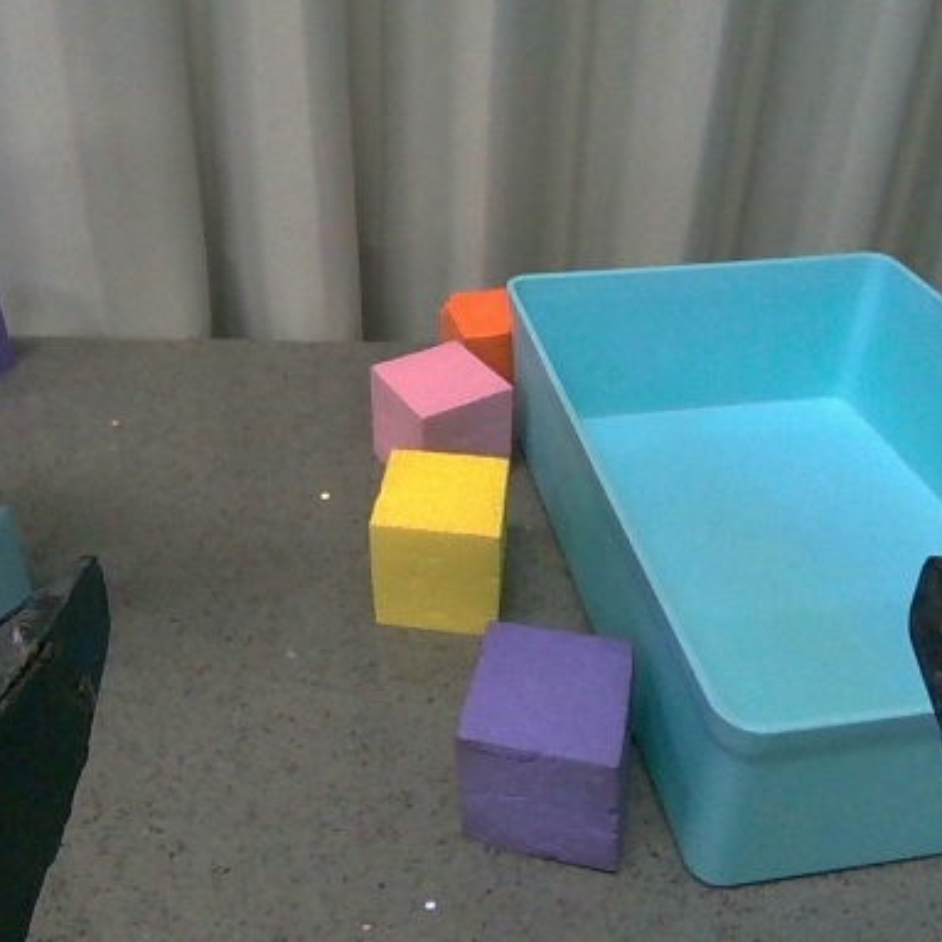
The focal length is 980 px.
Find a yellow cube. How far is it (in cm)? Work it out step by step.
Location: (439, 522)
Opposite edges: (430, 628), (442, 453)
Size in the image = √((442 − 430)² + (628 − 453)²) = 175 px
Real size ≈ 8.2 cm
Distance from the camera = focal length × real size ÷ size in the image = 980 × 8.2 ÷ 175 = 45.9 cm
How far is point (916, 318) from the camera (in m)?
0.560
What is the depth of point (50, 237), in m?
0.689
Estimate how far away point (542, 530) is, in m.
0.528
